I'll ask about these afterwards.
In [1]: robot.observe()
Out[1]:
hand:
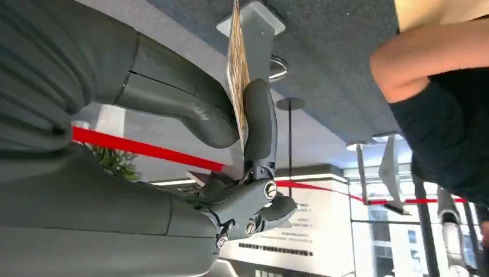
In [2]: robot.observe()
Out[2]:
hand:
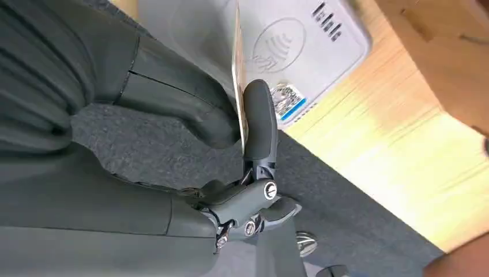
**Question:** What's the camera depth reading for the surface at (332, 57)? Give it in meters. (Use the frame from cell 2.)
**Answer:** 0.16 metres

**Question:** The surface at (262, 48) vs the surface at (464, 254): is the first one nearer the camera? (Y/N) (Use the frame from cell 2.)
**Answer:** Y

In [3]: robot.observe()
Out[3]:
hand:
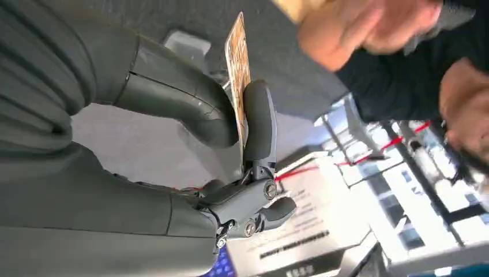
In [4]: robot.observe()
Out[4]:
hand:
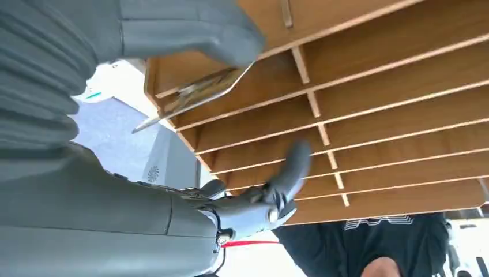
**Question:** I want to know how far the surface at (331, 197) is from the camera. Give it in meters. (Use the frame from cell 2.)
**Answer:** 1.52 metres

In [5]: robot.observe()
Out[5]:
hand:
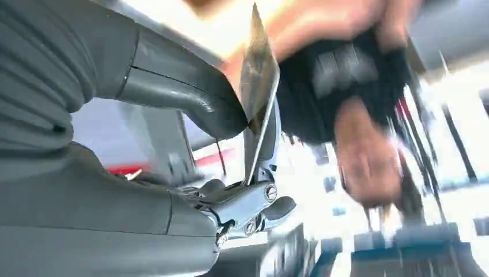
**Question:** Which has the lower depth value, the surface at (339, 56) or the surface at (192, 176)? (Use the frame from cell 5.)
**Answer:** The surface at (339, 56)

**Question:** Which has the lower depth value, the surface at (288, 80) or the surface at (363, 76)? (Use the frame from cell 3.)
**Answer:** The surface at (363, 76)

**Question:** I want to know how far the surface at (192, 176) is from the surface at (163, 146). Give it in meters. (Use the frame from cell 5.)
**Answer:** 0.21 metres

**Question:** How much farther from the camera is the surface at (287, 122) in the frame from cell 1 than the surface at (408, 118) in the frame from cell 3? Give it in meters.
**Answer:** 2.24 metres

